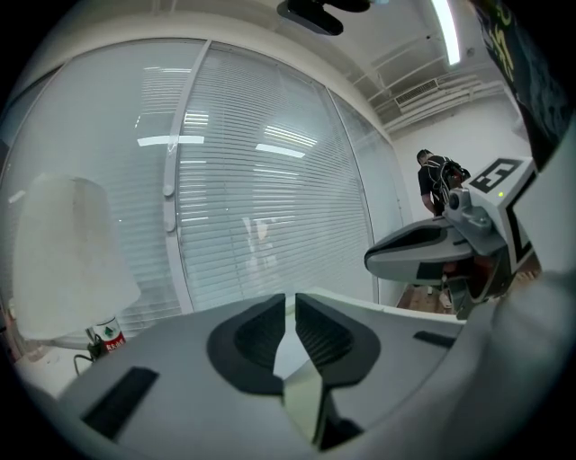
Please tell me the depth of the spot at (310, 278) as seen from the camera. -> 506 mm
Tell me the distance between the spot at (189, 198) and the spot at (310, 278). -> 484 mm
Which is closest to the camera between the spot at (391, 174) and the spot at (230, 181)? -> The spot at (230, 181)
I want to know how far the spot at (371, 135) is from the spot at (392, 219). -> 896 mm
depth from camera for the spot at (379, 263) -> 106 mm
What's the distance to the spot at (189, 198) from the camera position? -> 320 mm
